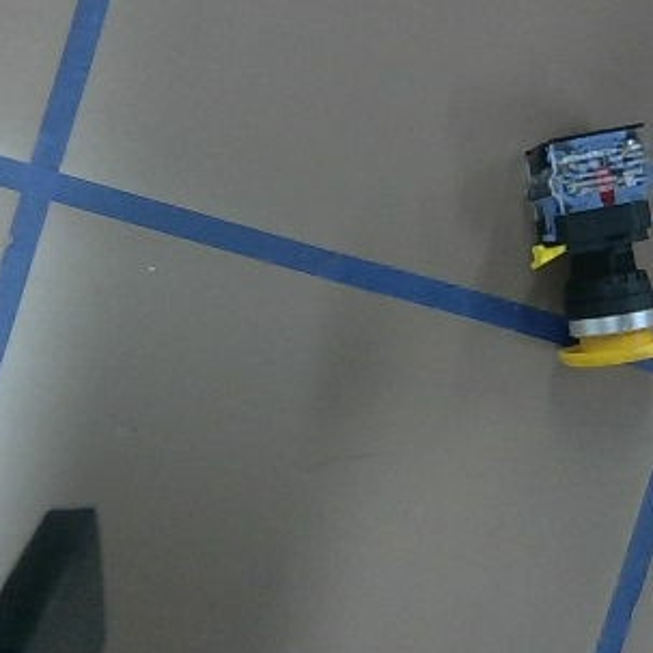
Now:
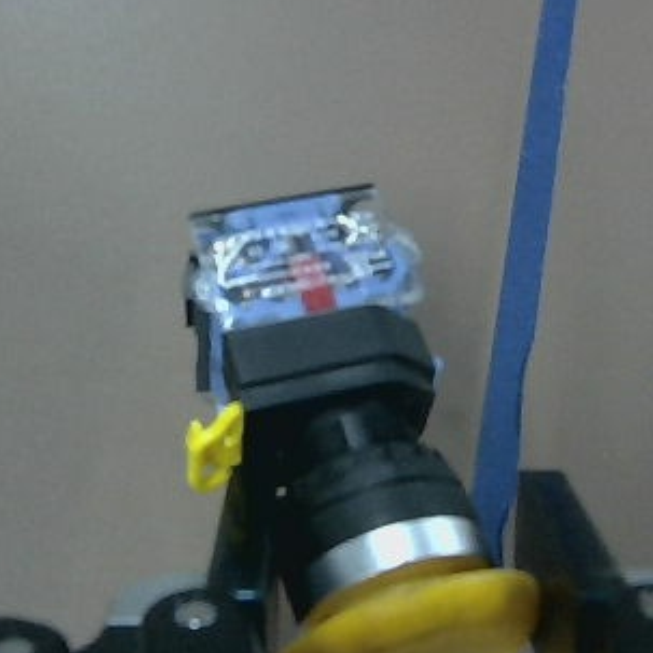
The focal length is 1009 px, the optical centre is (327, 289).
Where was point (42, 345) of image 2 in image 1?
[491, 39]
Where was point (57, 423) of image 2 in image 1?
[500, 92]
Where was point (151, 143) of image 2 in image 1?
out of view
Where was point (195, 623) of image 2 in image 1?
on the gripper
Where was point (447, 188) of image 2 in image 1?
out of view
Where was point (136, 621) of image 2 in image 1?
on the gripper
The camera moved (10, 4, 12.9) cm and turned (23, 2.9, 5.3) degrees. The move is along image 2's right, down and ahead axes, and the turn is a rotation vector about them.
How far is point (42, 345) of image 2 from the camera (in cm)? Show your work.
Same point in image 1: (491, 39)
Lens distortion: small
Without the rotation = (491, 39) rotated by (-23, -2.9, -5.3) degrees = (431, 439)
Disparity in x = 431 − 42 = 389 px
Pixels from centre = 431 − 327 = 104 px
Depth = (focal length × move right − pixels from centre × move ahead) ÷ disparity = (1009 × 10 − 104 × 12.9) ÷ 389 = (10090 − 1341.6) ÷ 389 = 8748.4 ÷ 389 = 22.5 cm
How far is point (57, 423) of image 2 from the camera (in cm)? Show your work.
Same point in image 1: (500, 92)
Lens distortion: small
Without the rotation = (500, 92) rotated by (-23, -2.9, -5.3) degrees = (447, 489)
Disparity in x = 447 − 57 = 390 px
Pixels from centre = 447 − 327 = 120 px
Depth = (focal length × move right − pixels from centre × move ahead) ÷ disparity = (1009 × 10 − 120 × 12.9) ÷ 390 = (10090 − 1548) ÷ 390 = 8542 ÷ 390 = 21.9 cm
